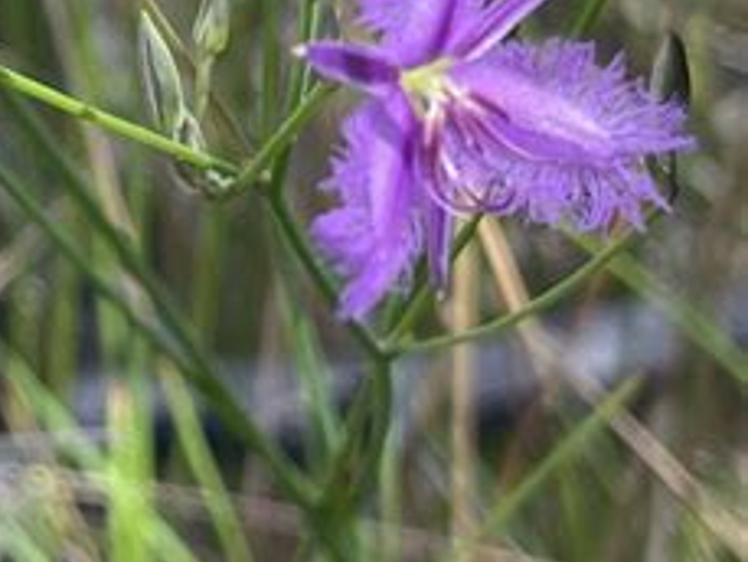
(1) check: width of the fringed petal at pixel (560,135) < 0.027m?
(a) No
(b) Yes
Solution: (b)
(2) Report the point-to-point distance between the green stem at pixel (11,80) and the fringed petal at pixel (560,135).
(a) 0.018m
(b) 0.038m
Solution: (b)
